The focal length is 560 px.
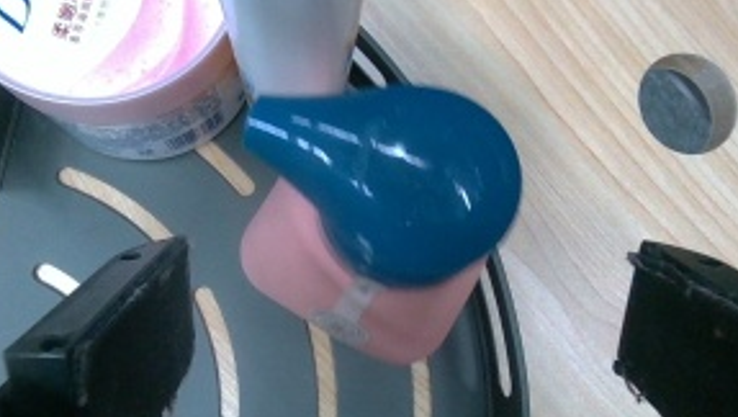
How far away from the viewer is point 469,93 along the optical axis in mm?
261

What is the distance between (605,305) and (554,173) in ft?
0.209

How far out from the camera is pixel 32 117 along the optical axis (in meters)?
0.232

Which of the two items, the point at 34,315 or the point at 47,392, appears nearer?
the point at 47,392

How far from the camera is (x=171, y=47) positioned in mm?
174

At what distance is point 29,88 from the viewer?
16.6 cm

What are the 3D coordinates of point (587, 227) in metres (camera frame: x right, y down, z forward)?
(0.099, 0.009, 0.257)

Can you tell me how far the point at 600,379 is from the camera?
9.68 inches

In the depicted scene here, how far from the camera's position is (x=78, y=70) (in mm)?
169

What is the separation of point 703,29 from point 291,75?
0.231 metres

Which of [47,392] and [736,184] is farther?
[736,184]

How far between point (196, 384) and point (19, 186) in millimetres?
111

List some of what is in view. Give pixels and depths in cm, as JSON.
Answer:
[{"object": "dark corner tray", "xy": [1, 287], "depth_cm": 21.9}]

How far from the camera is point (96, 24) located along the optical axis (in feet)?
0.563

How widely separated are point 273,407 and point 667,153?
21.4 centimetres

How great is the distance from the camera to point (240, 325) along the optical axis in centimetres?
23.1

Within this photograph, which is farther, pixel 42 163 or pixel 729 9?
pixel 729 9

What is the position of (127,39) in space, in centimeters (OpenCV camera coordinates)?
(-7.4, -5.1, 17.2)
